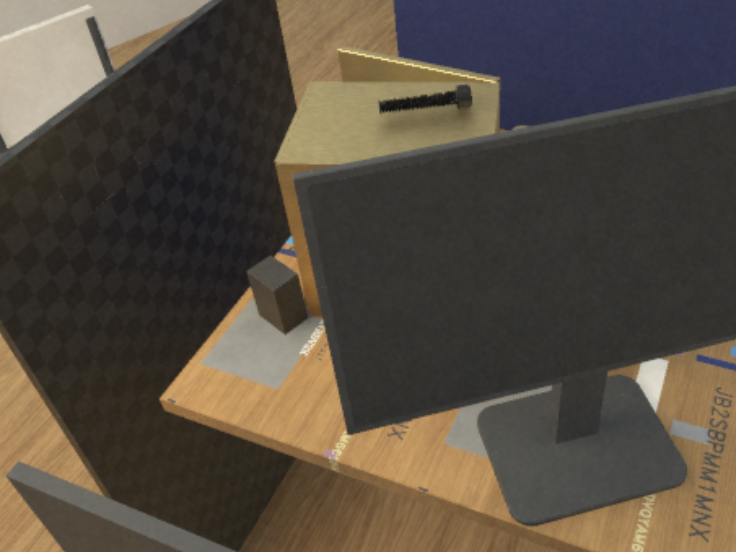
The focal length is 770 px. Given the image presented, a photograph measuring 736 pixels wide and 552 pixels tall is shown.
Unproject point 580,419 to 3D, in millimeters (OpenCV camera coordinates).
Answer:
(254, 171, 915)

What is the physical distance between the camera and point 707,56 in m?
1.259

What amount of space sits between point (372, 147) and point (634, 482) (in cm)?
51.2

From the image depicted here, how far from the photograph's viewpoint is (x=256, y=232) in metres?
1.654

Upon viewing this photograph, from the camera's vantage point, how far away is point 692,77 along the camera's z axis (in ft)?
4.246

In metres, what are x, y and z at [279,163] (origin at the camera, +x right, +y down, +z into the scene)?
(-0.110, -0.140, 0.967)

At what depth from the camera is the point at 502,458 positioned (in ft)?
3.067

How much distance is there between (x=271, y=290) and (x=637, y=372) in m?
0.508

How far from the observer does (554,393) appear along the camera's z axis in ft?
2.941

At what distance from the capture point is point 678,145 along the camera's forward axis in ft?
2.122

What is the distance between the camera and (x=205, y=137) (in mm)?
1422

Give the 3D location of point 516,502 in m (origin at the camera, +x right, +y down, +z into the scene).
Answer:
(0.172, 0.262, 0.891)

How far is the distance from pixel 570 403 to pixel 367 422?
24.7cm

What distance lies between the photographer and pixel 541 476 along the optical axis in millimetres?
911

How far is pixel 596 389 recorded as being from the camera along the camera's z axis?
0.881 m
